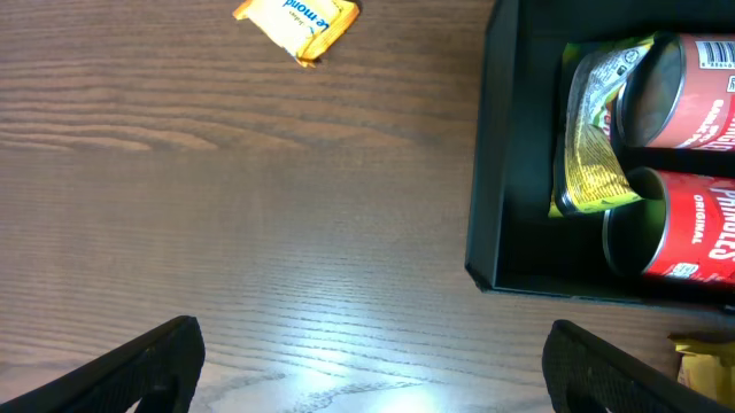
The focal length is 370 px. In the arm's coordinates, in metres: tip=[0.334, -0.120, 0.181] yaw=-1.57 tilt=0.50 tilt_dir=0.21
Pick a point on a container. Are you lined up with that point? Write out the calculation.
Container: pixel (674, 109)
Spot straight below the gripper: (396, 259)
Error right in the image ~ 0.154 m
Error up in the image ~ 0.092 m
Image right, in the arm's axes = (cos(yaw), sin(yaw)) = (cos(-1.57), sin(-1.57)) = (0.001, -1.000)
Image up, in the arm's axes = (-sin(yaw), cos(yaw)) = (1.000, 0.001)
Move = error right * image right + error up * image up = 0.154 * (0.001, -1.000) + 0.092 * (1.000, 0.001) = (0.092, -0.154) m
New position = tip + move = (0.334, -0.120) + (0.092, -0.154) = (0.426, -0.274) m
Distance to move = sqrt(0.092**2 + (-0.154)**2) = 0.179 m
Lined up (within 0.02 m)? 0.179 >= 0.02, so no
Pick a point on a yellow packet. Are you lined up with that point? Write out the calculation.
Yellow packet: pixel (304, 24)
Spot straight below the gripper: (396, 259)
Error right in the image ~ -0.066 m
Error up in the image ~ 0.171 m
Image right, in the arm's axes = (cos(yaw), sin(yaw)) = (cos(-1.57), sin(-1.57)) = (0.001, -1.000)
Image up, in the arm's axes = (-sin(yaw), cos(yaw)) = (1.000, 0.001)
Move = error right * image right + error up * image up = -0.066 * (0.001, -1.000) + 0.171 * (1.000, 0.001) = (0.171, 0.066) m
New position = tip + move = (0.334, -0.120) + (0.171, 0.066) = (0.505, -0.054) m
Distance to move = sqrt(0.171**2 + 0.066**2) = 0.183 m
Lined up (within 0.02 m)? 0.183 >= 0.02, so no
